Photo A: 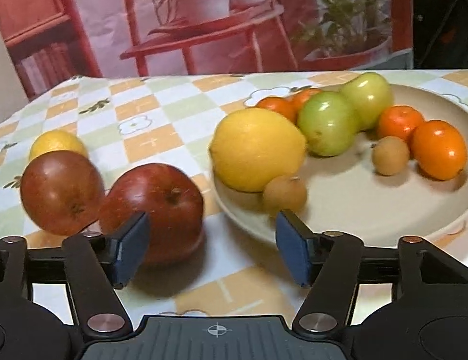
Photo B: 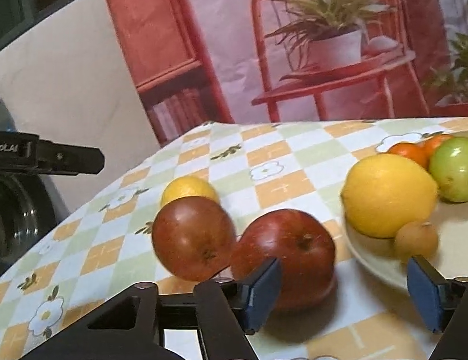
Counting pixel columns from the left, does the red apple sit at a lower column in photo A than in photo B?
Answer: yes
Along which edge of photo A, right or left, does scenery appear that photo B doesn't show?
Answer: right
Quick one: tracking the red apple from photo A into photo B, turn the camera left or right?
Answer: right
